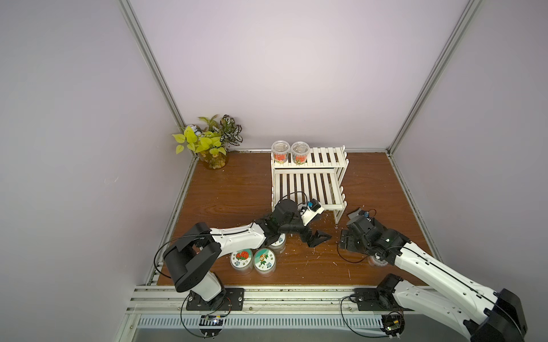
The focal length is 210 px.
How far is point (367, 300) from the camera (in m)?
0.742
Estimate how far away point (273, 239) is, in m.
0.646
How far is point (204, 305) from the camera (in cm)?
69.2
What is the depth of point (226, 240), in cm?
49.8
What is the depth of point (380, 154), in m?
1.239
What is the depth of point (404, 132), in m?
1.125
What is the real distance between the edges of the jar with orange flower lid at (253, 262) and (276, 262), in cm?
8.5
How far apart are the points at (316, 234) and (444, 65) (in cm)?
86.7
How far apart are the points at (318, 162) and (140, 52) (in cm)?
82.2
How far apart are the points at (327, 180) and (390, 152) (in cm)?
56.7
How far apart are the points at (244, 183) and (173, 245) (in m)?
0.633
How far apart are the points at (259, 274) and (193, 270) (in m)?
0.402
